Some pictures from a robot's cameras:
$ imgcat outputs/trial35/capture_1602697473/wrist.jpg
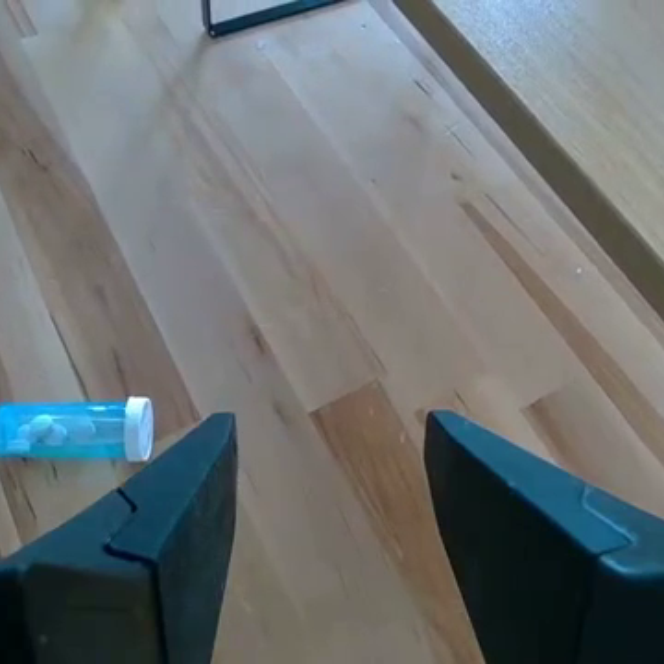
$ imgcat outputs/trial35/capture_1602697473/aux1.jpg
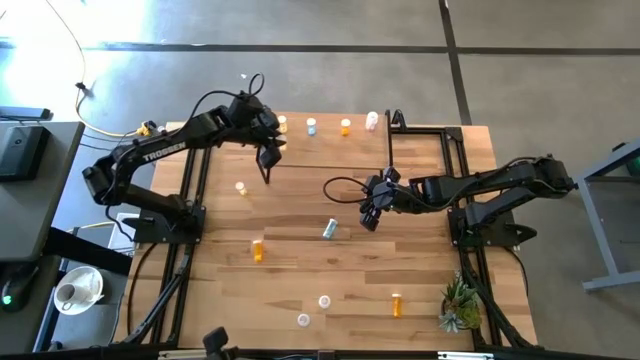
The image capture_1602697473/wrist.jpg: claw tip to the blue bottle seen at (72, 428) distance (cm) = 17.1
